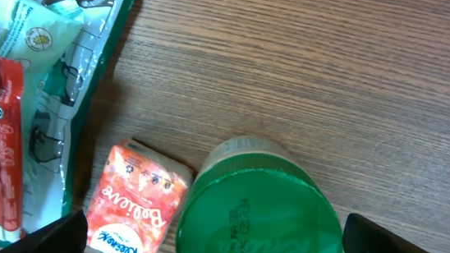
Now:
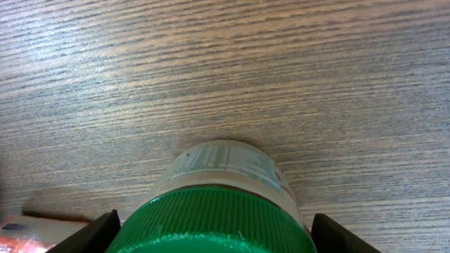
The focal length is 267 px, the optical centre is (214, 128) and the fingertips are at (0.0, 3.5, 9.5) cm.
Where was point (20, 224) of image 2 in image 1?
[139, 147]
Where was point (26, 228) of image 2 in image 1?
[146, 152]
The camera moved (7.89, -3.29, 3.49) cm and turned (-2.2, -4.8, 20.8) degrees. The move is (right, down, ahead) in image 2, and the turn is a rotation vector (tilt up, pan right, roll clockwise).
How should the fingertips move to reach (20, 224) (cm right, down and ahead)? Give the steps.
Match in image 1: (139, 147)
Lens distortion: small
Without the rotation = (139, 147) rotated by (2.2, 4.8, -20.8) degrees = (172, 158)
Disparity in x = 172 - 20 = 152 px
Pixels from centre = 172 - 214 = -42 px
Depth = (focal length · move right - pixels from centre · move ahead) / disparity = (267 · 7.89 - (-42) · 3.49) / 152 = (2106.63 - (-146.58)) / 152 = 2253.21 / 152 = 14.8 cm
Right of the camera ≈ -10.9 cm
Down from the camera ≈ 5.4 cm
Offset = (right, down, depth) - fingertips = (-10.9, 5.4, 14.8) - (0.0, 3.5, 9.5) = (-10.9, 1.9, 5.3) cm
If I closed now, would that point be between the fingertips? no
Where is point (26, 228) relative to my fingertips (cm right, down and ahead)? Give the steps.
Match in image 1: (146, 152)
Lens distortion: small
Without the rotation = (146, 152) rotated by (2.2, 4.8, -20.8) degrees = (180, 160)
Disparity in x = 180 - 26 = 154 px
Pixels from centre = 180 - 214 = -34 px
Depth = (focal length · move right - pixels from centre · move ahead) / disparity = (267 · 7.89 - (-34) · 3.49) / 154 = (2106.63 - (-118.66)) / 154 = 2225.29 / 154 = 14.4 cm
Right of the camera ≈ -10.3 cm
Down from the camera ≈ 5.5 cm
Offset = (right, down, depth) - fingertips = (-10.3, 5.5, 14.4) - (0.0, 3.5, 9.5) = (-10.3, 2.0, 4.9) cm
If I closed now, would that point be between the fingertips? no
